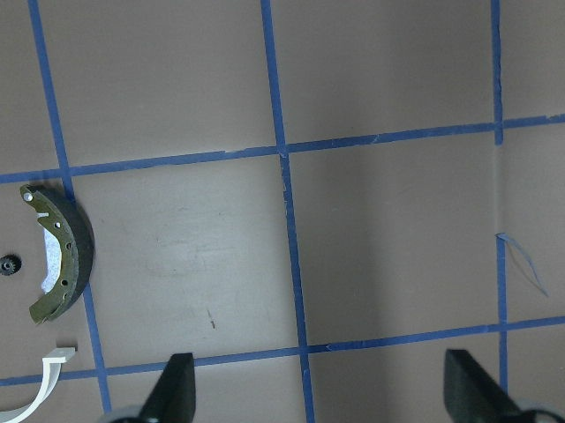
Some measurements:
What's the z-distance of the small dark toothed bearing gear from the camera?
Roughly 45.6 centimetres.
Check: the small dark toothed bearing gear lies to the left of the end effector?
Yes.
